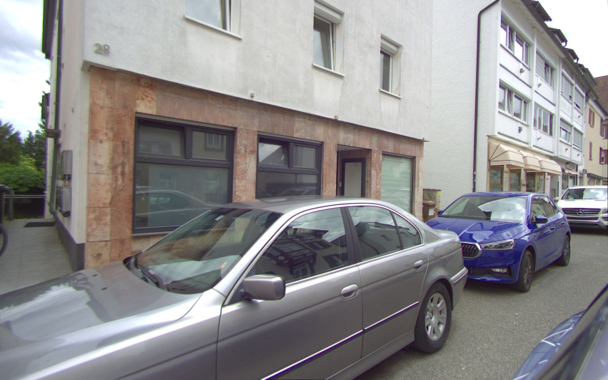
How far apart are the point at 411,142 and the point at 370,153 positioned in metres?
1.92

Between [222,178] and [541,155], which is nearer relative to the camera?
[222,178]

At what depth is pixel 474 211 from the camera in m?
6.75

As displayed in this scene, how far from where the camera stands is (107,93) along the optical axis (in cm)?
438

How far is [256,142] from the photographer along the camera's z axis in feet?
19.7

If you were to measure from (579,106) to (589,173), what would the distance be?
8143mm

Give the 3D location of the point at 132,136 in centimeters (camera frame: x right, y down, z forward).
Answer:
(-244, -69, 459)

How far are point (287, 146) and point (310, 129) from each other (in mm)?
629

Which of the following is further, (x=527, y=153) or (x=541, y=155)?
(x=541, y=155)

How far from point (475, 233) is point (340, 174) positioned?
4.55 metres

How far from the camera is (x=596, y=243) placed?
28.6 feet

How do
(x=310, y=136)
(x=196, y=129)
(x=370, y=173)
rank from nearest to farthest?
1. (x=196, y=129)
2. (x=310, y=136)
3. (x=370, y=173)

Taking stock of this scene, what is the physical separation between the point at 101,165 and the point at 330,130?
15.1 ft

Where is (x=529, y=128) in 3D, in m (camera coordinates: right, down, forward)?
(11.63, -2.83, 15.90)

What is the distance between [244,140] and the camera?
5765mm

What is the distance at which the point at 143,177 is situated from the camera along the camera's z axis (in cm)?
485

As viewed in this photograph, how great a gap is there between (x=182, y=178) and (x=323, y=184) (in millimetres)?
3139

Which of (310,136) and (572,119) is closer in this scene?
(310,136)

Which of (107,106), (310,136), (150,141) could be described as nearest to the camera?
(107,106)

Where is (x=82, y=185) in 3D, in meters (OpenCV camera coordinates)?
(-3.08, -0.01, 4.44)

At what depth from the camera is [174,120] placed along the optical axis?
5122 millimetres

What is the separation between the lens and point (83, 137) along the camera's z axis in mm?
4444

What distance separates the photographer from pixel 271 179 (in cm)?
630
